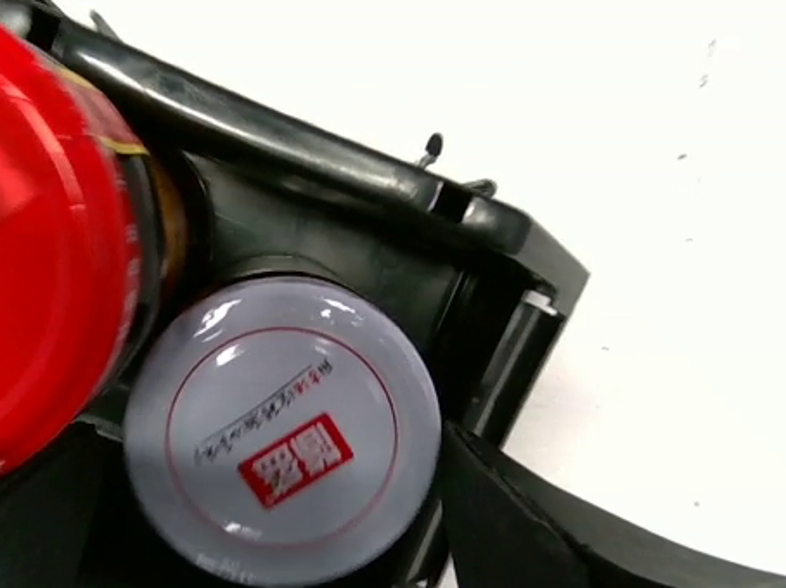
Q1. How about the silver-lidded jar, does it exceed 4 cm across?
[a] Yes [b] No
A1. a

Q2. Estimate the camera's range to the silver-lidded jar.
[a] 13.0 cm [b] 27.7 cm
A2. a

